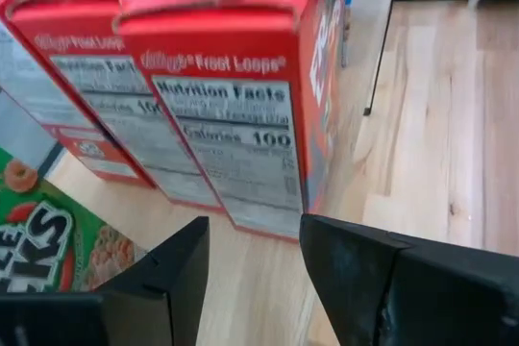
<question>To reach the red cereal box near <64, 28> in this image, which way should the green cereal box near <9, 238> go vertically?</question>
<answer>Up.</answer>
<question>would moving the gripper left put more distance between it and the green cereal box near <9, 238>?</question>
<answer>No.</answer>
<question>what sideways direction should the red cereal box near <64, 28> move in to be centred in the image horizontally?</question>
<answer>Right.</answer>
